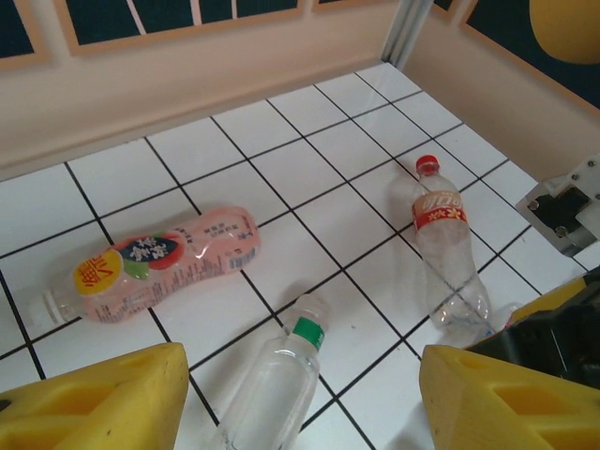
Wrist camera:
Q1. I'd like to know the width of the pink-labelled bottle located at [122, 281]. Give it in cm.
A1. 6.3

Q2. Find the depth of the pink-labelled bottle located at [122, 281]. Give it in cm.
A2. 31.1

Q3. What's the range from the camera to the green tag located at [305, 328] (cm)?
A3. 33.6

